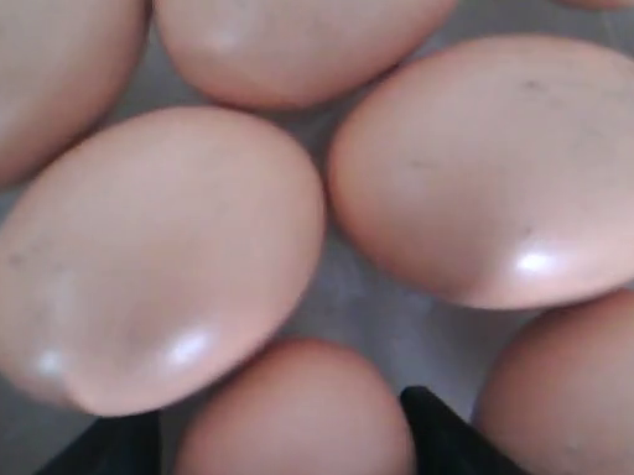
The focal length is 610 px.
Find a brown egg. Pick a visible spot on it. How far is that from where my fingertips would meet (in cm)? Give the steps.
Where the fingertips would meet: at (275, 432), depth ≈ 12.0 cm
Brown egg: at (504, 173), depth ≈ 8.0 cm
Forward = object depth - fingertip depth = 8.0 - 12.0 = -4.0 cm
Right of the fingertips ≈ 3.0 cm
Down from the fingertips ≈ -4.5 cm
Distance = √(forward² + right² + down²) = √((-4.0)² + 3.0² + (-4.5)²) = 6.7 cm
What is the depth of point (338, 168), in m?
0.094
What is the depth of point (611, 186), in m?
0.081
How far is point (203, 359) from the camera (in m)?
0.081
